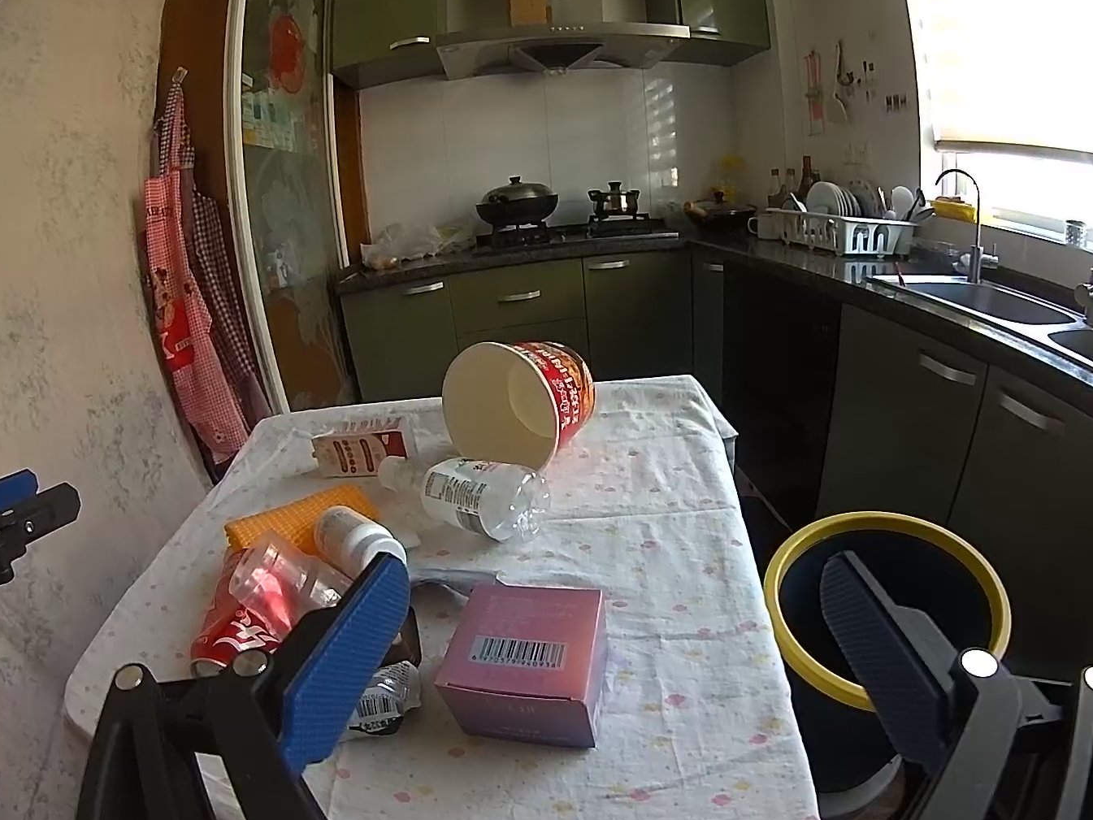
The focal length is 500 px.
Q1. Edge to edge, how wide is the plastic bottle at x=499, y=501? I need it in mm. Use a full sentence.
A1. The plastic bottle at x=499, y=501 measures 57 mm across.

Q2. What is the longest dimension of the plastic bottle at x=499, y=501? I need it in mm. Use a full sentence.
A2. The longest visible dimension of the plastic bottle at x=499, y=501 is 106 mm.

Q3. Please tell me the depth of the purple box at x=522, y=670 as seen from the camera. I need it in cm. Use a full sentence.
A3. In this image, the depth of the purple box at x=522, y=670 is roughly 21.9 cm.

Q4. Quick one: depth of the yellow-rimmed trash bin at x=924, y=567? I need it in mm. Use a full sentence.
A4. The z-distance from the camera to the yellow-rimmed trash bin at x=924, y=567 is 420 mm.

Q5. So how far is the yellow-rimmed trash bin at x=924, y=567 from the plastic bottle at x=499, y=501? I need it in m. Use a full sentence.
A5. A string stretched from the yellow-rimmed trash bin at x=924, y=567 to the plastic bottle at x=499, y=501 would measure 0.412 m.

